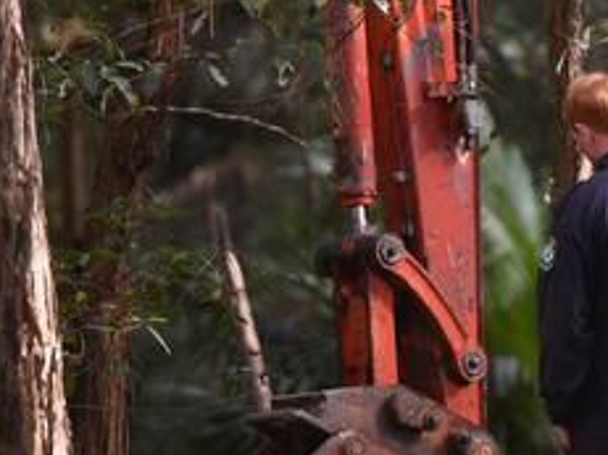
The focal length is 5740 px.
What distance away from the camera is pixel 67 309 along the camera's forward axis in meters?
23.2

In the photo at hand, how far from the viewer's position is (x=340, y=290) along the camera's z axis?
2221 cm

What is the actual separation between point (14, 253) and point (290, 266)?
61.3 feet

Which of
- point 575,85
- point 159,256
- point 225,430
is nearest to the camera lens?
point 575,85

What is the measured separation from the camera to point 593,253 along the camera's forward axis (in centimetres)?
1968

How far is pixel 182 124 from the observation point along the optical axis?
148 feet

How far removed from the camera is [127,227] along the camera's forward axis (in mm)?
24066

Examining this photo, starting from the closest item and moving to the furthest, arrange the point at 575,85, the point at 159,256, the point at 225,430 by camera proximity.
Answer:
the point at 575,85
the point at 159,256
the point at 225,430

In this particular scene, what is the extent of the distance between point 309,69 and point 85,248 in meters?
1.51

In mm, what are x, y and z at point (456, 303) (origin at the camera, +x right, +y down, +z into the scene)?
(599, 300, 22511)

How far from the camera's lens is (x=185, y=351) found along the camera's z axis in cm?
3404

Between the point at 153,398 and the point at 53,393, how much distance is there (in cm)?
1864

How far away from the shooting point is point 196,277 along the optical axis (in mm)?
24231

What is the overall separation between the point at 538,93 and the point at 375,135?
2176 centimetres

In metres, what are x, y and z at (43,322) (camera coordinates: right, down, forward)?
(-0.76, 0.28, 16.82)

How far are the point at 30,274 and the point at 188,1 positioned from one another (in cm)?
672

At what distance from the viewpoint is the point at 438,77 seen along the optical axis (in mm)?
22522

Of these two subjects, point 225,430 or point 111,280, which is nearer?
point 111,280

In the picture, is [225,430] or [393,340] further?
[225,430]

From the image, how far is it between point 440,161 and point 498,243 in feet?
31.0

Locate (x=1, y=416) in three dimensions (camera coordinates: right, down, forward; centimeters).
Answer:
(-88, 55, 1677)

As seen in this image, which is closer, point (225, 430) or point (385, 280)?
point (385, 280)

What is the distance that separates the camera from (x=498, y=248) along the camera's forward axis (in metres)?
32.0
